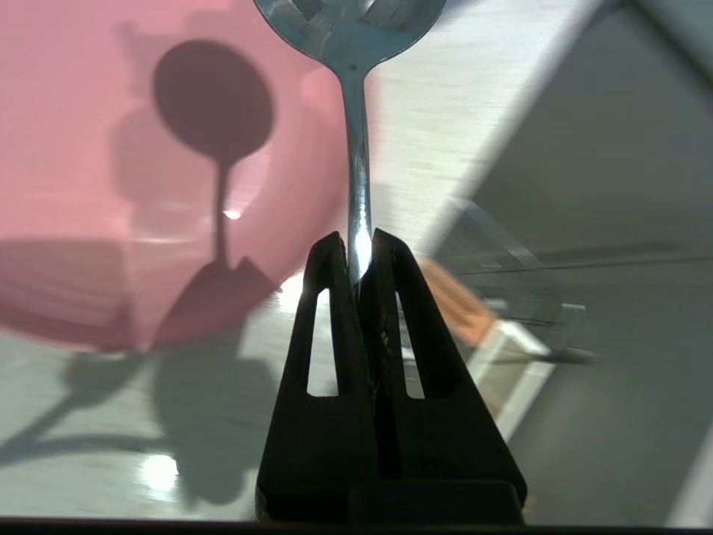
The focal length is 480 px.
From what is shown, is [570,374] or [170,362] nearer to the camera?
[170,362]

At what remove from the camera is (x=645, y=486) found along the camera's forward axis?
399 millimetres

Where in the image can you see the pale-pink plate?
[21,186]

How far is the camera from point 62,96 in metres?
0.199

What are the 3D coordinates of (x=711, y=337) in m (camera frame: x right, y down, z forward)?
(0.298, 0.060, 0.439)

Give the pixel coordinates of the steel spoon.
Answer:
(356, 148)

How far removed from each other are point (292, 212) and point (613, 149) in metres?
0.403

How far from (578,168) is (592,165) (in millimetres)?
18

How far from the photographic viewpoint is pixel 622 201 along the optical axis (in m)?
0.571

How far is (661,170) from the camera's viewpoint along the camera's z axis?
0.495 meters

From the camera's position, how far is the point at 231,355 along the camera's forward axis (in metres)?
0.217

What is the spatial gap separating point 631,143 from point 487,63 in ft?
0.916

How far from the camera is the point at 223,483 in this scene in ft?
0.715

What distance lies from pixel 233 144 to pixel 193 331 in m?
0.089

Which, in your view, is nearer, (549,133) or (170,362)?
(170,362)

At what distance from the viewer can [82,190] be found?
203mm

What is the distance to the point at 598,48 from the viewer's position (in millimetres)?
408

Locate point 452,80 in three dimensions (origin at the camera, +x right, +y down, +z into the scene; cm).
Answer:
(5.0, -10.0, 26.6)
